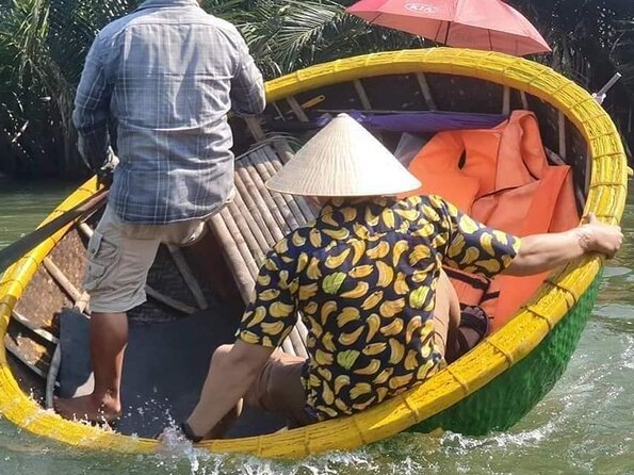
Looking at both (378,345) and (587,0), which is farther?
(587,0)

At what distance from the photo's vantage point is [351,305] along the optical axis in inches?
117

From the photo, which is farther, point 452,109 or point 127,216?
point 452,109

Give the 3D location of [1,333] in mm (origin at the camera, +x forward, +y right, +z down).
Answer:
(3920, -1146, 350)

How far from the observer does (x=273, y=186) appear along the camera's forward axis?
3.15m

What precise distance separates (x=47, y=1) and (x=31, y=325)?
31.4 feet

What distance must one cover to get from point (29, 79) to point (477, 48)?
822cm

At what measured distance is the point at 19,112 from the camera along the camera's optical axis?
47.0ft

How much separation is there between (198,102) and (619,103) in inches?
463

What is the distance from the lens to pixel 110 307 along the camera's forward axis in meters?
3.74

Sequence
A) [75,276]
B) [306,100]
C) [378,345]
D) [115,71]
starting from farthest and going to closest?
1. [306,100]
2. [75,276]
3. [115,71]
4. [378,345]

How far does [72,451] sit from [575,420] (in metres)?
1.83

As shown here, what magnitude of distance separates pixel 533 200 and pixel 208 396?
2088 mm

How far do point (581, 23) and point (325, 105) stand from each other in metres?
9.00

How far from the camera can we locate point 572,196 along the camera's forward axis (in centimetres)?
464

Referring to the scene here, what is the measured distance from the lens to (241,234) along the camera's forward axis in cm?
464

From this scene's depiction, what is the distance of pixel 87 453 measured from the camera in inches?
131

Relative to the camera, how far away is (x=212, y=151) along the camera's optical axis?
3718 mm

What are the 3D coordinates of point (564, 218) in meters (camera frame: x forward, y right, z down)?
(4.60, 1.05, -0.08)

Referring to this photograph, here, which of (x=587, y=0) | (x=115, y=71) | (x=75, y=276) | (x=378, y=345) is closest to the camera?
(x=378, y=345)

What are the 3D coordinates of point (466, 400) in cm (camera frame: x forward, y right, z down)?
(322, 44, 49)

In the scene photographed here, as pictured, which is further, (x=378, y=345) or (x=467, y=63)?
(x=467, y=63)

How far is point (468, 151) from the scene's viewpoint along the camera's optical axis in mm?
5123
